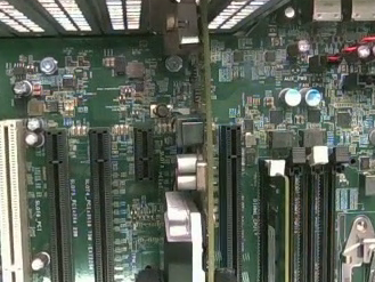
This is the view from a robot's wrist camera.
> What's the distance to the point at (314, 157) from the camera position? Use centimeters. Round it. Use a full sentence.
From the viewpoint of this photo, the point at (314, 157) is 21 cm away.
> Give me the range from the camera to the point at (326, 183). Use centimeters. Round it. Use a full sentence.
From where the picture was taken, the point at (326, 183) is about 22 cm away.
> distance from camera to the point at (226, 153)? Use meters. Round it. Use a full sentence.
Seen from the camera, the point at (226, 153) lies at a depth of 0.21 m.
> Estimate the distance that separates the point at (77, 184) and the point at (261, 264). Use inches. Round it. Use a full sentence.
From the point at (77, 184) to the point at (261, 264) it is 4 in.
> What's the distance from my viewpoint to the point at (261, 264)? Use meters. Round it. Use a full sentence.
In this image, the depth of the point at (261, 264) is roughly 0.22 m.
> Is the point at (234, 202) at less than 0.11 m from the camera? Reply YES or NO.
NO.
